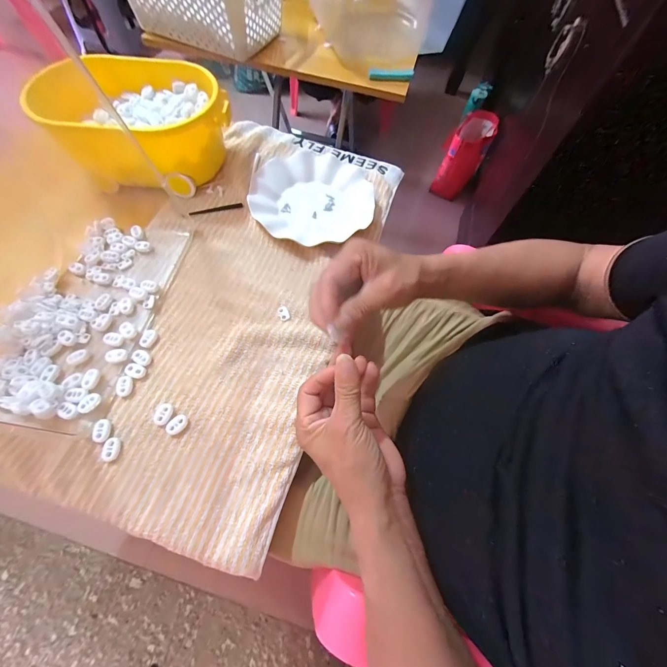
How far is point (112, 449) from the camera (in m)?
0.30
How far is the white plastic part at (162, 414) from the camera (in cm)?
32.2
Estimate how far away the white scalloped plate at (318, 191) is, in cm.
46.1
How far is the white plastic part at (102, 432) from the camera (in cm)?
30.8
